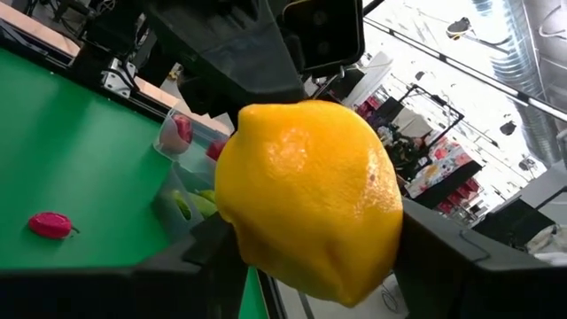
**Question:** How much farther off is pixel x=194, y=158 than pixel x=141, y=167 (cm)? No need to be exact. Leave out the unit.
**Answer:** 10

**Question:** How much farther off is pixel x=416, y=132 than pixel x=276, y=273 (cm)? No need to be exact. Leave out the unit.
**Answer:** 438

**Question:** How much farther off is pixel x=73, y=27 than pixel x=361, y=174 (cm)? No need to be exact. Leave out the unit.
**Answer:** 205

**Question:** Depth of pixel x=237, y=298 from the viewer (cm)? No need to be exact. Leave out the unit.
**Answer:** 9

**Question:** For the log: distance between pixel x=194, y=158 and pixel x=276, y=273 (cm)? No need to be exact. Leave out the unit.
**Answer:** 58

